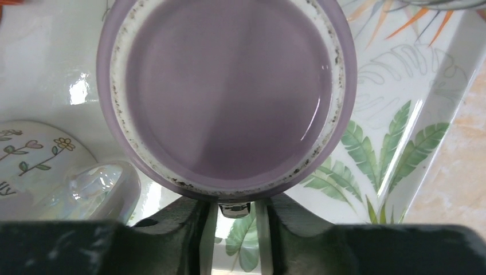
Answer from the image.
- How is the lilac mug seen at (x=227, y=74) positioned relative to the camera? Give its x, y, z in centimetres, where the axes are x right, y down, z forward.
= (-0.5, -2.0, 7.7)
